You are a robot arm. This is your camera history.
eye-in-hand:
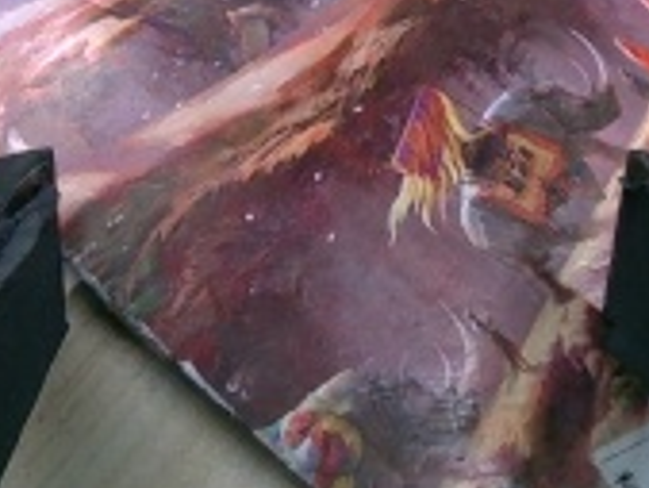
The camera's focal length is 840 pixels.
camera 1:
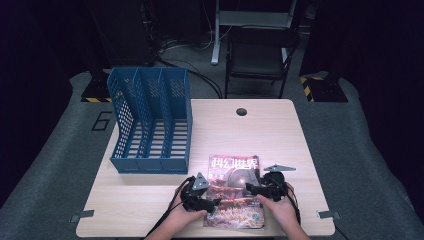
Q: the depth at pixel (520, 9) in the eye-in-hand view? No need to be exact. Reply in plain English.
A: Pixel (520, 9) in the eye-in-hand view sits 13 centimetres from the camera.
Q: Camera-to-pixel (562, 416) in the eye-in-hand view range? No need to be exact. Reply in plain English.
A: The camera's distance to pixel (562, 416) in the eye-in-hand view comes out to 11 centimetres.
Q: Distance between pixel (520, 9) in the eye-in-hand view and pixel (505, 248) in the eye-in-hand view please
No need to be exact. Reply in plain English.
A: Between pixel (520, 9) in the eye-in-hand view and pixel (505, 248) in the eye-in-hand view, the distance is 4 centimetres.
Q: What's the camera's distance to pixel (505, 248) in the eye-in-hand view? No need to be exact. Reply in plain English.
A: From the lens, pixel (505, 248) in the eye-in-hand view is about 12 centimetres away.
